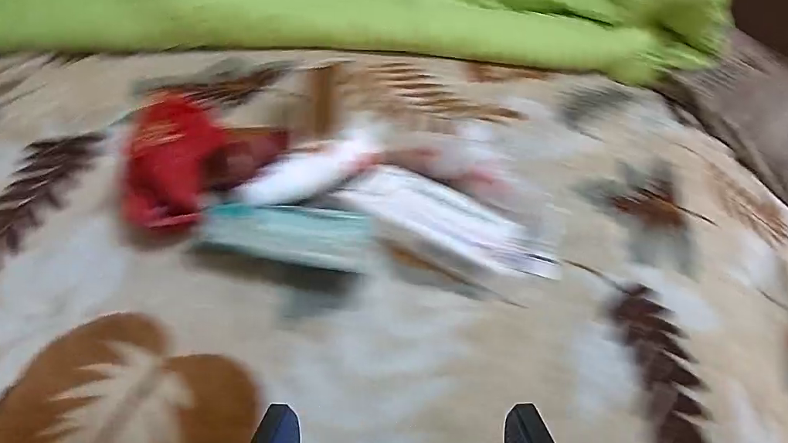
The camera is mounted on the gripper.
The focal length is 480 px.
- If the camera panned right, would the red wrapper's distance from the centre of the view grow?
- Yes
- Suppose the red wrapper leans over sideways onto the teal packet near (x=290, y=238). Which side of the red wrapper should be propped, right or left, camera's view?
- Right
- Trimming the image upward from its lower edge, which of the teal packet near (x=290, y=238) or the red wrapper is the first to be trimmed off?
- The teal packet
